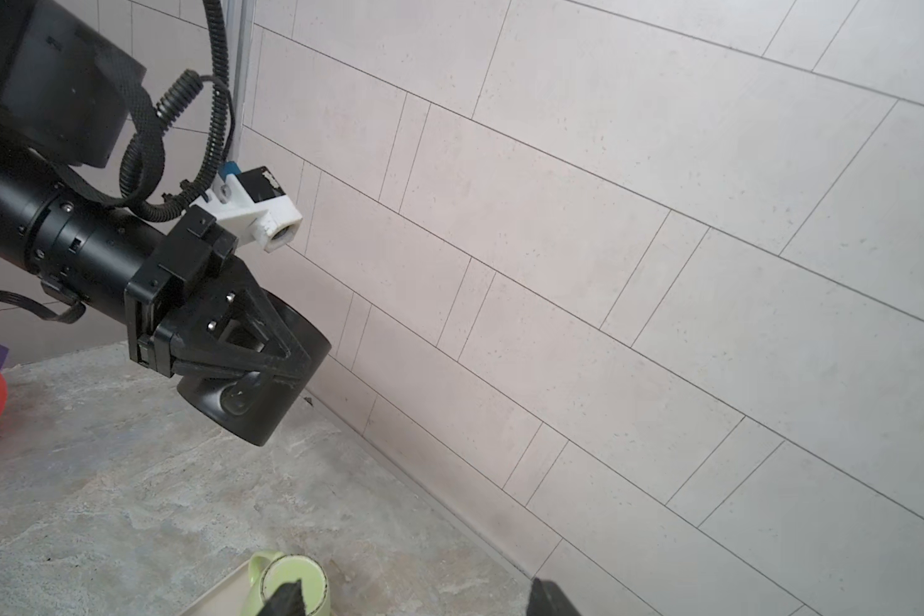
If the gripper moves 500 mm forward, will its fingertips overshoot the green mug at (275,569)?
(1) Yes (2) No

1

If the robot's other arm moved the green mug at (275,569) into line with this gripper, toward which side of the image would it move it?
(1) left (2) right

2

